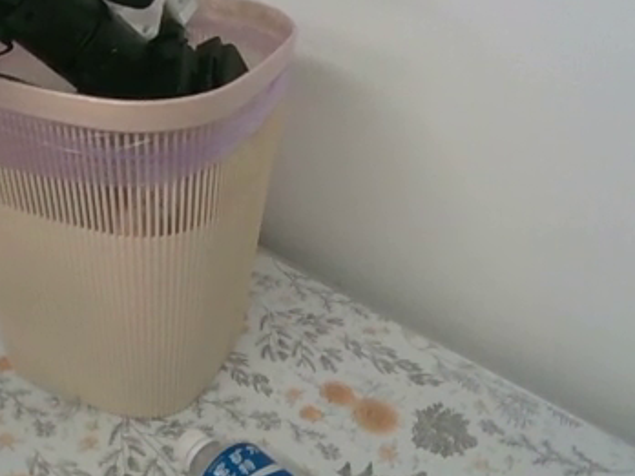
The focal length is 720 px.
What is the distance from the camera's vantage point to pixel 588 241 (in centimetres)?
67.0

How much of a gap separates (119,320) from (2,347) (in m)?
0.201

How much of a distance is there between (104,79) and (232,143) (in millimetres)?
94

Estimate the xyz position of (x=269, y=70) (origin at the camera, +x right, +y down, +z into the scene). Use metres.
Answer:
(-0.034, -0.116, 0.506)

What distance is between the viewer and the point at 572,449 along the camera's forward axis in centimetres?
64.4

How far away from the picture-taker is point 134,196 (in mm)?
464

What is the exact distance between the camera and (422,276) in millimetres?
790

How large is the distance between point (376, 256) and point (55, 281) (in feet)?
1.295

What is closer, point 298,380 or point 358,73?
point 298,380

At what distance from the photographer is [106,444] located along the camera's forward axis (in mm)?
575

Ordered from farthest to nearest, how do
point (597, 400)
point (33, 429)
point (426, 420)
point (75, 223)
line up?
point (597, 400), point (426, 420), point (33, 429), point (75, 223)

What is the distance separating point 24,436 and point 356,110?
455mm

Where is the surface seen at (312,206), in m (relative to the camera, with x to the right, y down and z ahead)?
(-0.007, -0.035, 0.846)

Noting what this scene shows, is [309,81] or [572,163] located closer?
[572,163]

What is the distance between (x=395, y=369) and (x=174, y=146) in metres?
0.351

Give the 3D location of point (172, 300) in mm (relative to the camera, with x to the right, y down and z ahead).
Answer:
(-109, 47, 530)

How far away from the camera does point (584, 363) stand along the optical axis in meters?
0.715

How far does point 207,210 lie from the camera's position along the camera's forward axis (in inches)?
19.78

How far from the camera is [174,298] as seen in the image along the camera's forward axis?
1.737 feet

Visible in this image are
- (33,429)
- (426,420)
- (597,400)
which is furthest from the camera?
(597,400)

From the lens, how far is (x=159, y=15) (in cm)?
50.6

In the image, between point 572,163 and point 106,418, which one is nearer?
point 106,418

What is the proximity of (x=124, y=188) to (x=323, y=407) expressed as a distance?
11.52 inches
